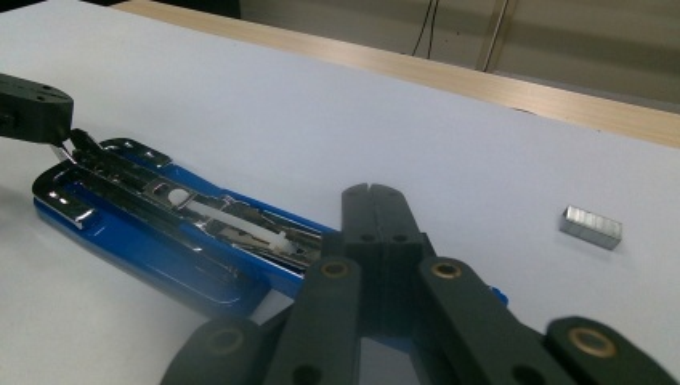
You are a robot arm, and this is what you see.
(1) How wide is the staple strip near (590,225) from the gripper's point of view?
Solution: 1.4 centimetres
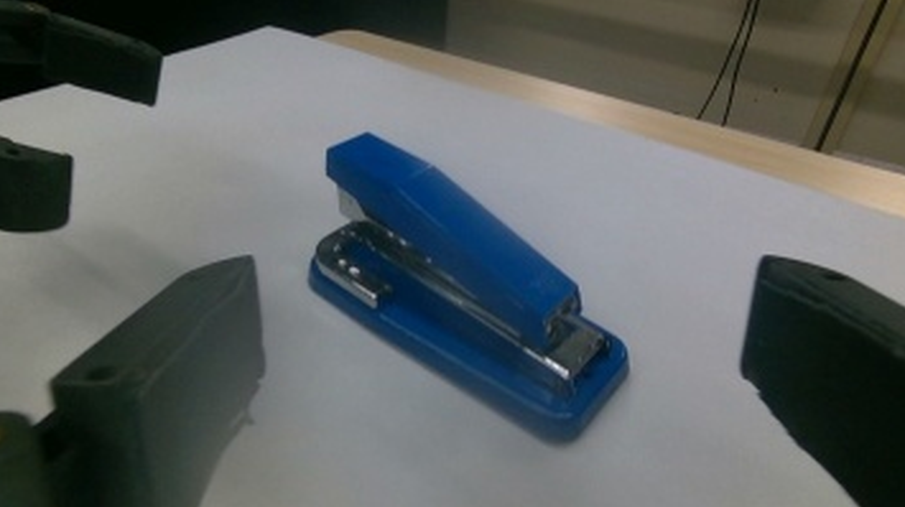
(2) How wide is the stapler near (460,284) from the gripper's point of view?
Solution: 5.9 centimetres
